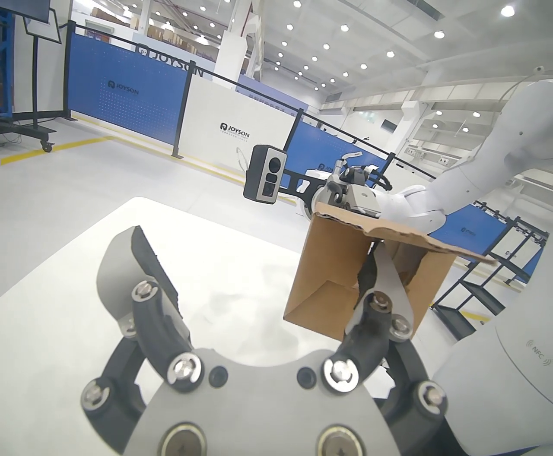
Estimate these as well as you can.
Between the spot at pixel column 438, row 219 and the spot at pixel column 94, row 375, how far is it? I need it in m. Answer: approx. 0.64 m
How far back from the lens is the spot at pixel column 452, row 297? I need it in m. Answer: approx. 2.25 m
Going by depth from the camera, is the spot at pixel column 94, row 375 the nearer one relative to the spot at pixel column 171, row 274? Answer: yes
